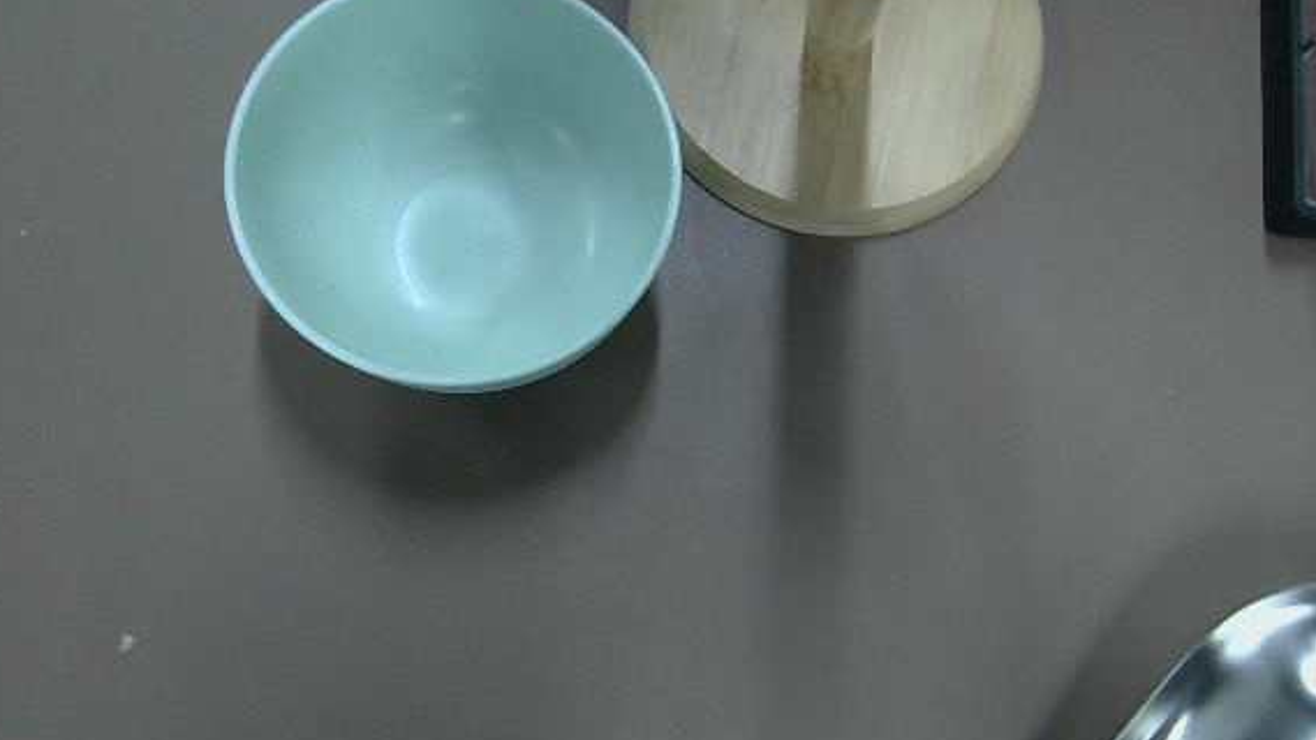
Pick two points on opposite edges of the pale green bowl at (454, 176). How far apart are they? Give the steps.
Actual size: about 13.3 cm
Opposite edges: (225, 185), (681, 185)
Apparent size = 681 - 225 = 456 px
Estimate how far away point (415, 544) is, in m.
0.36
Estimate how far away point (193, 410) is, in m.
0.36
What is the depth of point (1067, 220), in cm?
38.6
